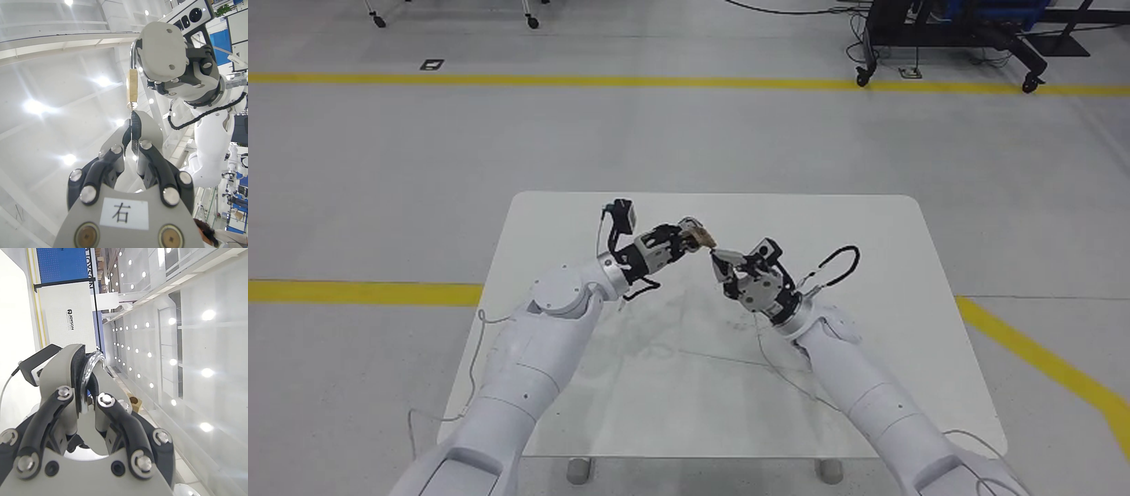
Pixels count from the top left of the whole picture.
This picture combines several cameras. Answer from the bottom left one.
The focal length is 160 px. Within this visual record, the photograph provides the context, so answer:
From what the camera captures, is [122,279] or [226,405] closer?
[226,405]

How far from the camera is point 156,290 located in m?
7.684

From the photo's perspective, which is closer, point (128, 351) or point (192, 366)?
point (192, 366)

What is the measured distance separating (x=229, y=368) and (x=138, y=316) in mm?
5215

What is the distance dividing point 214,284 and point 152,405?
6.715 metres

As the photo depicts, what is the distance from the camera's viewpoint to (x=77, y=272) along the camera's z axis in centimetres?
260.5

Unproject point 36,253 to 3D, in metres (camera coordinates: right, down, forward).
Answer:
(-1.511, -2.113, 2.333)

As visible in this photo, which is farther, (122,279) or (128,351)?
(128,351)

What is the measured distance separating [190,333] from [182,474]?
657.2 centimetres

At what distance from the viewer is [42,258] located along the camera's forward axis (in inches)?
93.86

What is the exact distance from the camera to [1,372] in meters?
0.317

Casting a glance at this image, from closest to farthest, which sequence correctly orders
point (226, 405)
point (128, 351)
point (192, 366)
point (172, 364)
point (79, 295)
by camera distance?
point (79, 295) < point (226, 405) < point (192, 366) < point (172, 364) < point (128, 351)

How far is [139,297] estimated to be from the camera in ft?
28.230

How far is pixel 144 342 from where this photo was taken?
31.294 ft

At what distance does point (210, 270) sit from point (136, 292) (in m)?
3.322

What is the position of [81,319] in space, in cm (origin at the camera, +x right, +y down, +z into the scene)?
(-80.2, -101.6, 285.9)

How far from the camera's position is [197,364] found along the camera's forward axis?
7.725 metres

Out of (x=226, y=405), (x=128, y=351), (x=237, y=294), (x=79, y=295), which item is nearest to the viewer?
(x=79, y=295)

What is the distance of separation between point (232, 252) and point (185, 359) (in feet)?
14.368

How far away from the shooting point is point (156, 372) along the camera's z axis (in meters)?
9.348

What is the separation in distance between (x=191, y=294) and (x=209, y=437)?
20.792ft

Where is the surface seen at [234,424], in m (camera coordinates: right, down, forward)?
(4.175, 1.995, 6.856)

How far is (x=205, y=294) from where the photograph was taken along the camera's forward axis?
7027 mm
